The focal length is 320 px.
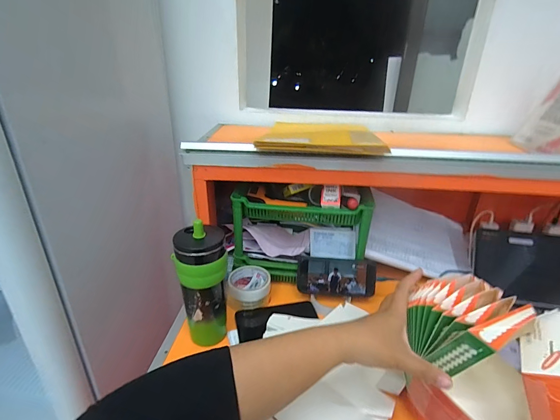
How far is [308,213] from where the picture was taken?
0.658 metres

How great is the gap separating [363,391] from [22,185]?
586 mm

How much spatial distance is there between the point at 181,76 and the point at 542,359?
0.906 meters

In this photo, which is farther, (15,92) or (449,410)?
(15,92)

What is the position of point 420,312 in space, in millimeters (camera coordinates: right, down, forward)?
(184, 134, 413)

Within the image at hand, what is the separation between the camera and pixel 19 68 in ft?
1.485

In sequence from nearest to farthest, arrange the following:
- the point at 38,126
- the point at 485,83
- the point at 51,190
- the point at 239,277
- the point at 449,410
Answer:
the point at 449,410
the point at 38,126
the point at 51,190
the point at 239,277
the point at 485,83

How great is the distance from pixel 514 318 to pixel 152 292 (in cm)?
86.8

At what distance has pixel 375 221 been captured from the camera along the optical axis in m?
0.802

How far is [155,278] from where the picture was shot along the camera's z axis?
3.008 feet

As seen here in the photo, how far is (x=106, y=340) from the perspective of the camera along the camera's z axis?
2.654 ft

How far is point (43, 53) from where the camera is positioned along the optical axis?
0.509 metres

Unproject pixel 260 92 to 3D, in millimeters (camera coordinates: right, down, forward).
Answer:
(-68, -409, 1096)

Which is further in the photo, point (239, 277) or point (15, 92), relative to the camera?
point (239, 277)

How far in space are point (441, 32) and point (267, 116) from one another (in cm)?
185.5

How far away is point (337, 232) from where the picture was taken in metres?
0.731

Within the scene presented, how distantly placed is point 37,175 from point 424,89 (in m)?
2.349

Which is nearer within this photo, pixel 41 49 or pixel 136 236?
pixel 41 49

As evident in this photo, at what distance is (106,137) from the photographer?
67.8 cm

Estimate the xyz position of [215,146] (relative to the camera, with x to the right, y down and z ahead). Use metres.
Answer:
(-0.127, -0.126, 0.624)

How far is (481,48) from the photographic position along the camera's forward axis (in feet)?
2.540

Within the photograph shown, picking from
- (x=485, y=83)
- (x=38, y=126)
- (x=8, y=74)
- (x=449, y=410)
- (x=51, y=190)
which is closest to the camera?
(x=449, y=410)

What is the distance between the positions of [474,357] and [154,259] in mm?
785
